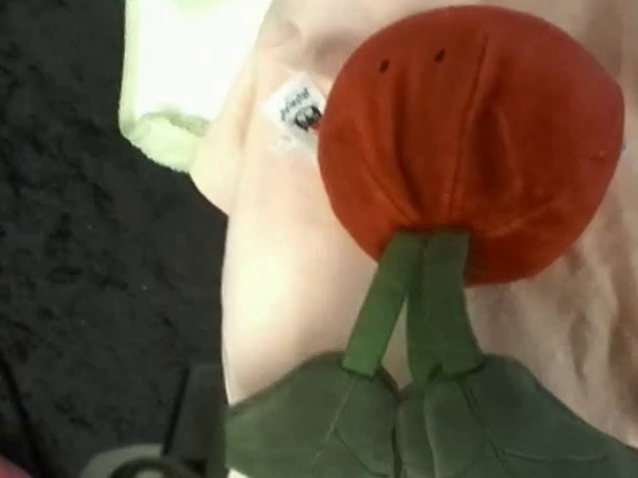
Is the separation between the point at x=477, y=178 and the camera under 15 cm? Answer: no
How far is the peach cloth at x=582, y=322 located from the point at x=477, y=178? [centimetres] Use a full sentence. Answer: In the real scene, the peach cloth at x=582, y=322 and the point at x=477, y=178 are separated by 6.2 cm, point to point.
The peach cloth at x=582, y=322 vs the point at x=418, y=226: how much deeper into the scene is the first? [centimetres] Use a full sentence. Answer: Along the depth axis, the peach cloth at x=582, y=322 lies beyond the point at x=418, y=226 by 3.2 cm.
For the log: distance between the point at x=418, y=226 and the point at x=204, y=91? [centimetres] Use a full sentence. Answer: The straight-line distance between the point at x=418, y=226 and the point at x=204, y=91 is 11.8 cm.
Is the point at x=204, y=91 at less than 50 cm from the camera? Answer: yes
